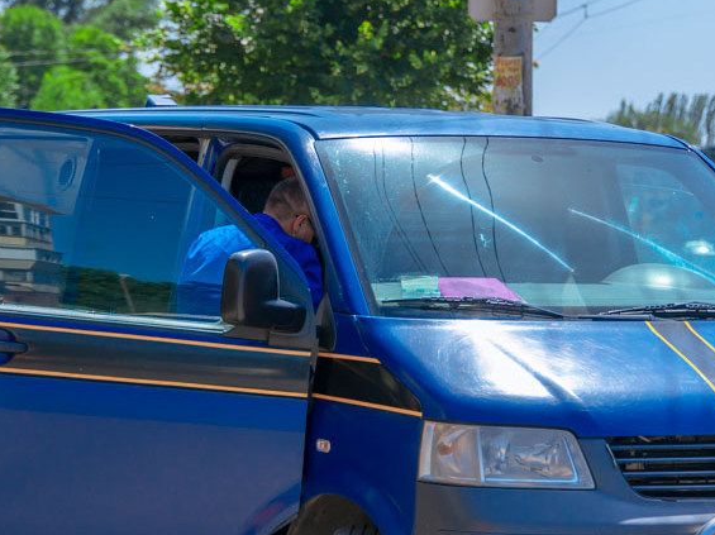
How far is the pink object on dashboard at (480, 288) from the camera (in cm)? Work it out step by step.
Edge pixels: (437, 288), (516, 292)
Physical size ≈ 23.4 cm
Size in the image = √((516 − 437)² + (292 − 288)²) = 79 px
Focal length ≈ 1980 px
Depth = focal length × physical size ÷ size in the image = 1980 × 23.4 ÷ 79 = 586.5 cm
